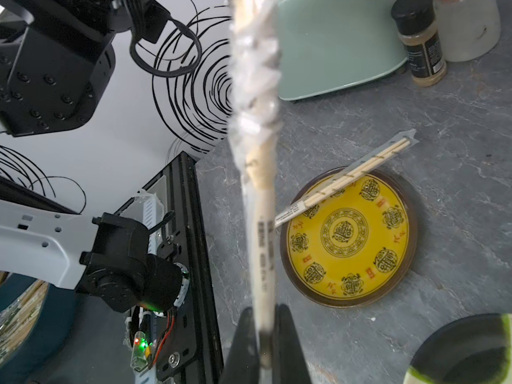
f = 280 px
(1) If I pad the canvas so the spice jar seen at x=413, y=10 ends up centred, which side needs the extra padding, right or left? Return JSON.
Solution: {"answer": "right"}
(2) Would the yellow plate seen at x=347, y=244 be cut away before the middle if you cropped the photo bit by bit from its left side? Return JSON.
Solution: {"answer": "no"}
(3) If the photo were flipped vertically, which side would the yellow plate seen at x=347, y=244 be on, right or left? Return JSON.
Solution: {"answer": "right"}
